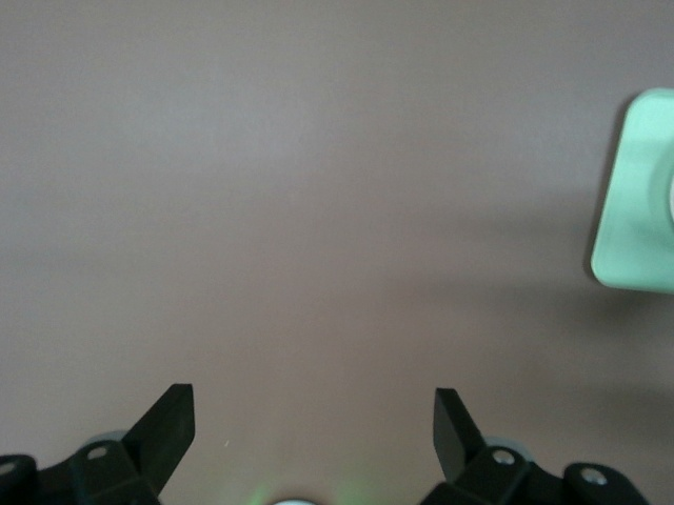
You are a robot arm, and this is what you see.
### How far are the point at x=116, y=43 and the tray near x=632, y=209 from each other? (Unit: inches) Format: JSON
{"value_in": 29.8}

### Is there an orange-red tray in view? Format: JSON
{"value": false}

### Quick one: depth of the point at x=568, y=249? (Unit: inches) Format: JSON
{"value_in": 23.1}

### What's the depth to the point at x=30, y=369? (Unit: inches) Format: JSON
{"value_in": 26.3}

